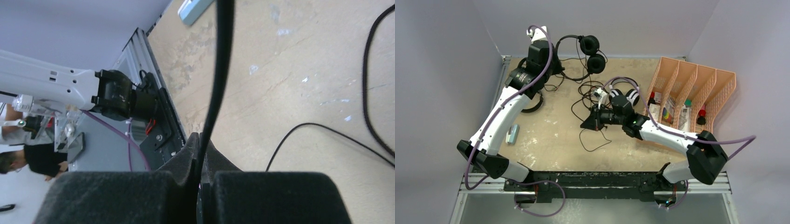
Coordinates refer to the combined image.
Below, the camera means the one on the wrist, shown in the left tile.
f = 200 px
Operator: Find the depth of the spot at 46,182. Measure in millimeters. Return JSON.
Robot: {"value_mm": 2239}
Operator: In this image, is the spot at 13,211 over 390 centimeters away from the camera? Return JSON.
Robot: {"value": false}
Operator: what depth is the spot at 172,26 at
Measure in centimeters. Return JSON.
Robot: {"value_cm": 50.9}
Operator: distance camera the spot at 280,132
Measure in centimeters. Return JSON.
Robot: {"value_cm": 28.4}
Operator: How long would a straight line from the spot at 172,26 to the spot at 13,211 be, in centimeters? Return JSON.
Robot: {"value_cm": 255.2}
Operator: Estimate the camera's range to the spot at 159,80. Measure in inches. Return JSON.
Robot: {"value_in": 19.8}
